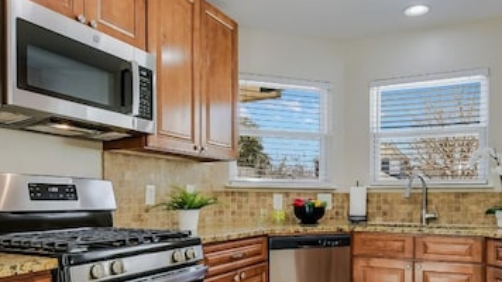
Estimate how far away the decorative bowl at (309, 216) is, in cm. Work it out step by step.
Endpoints: (293, 213), (325, 213)
Physical size ~ 23.9 cm
Size in the image = 325 - 293 = 32 px
Focal length ~ 460 px
Distance from the camera = focal length * physical size / size in the image = 460 * 23.9 / 32 = 343.6 cm
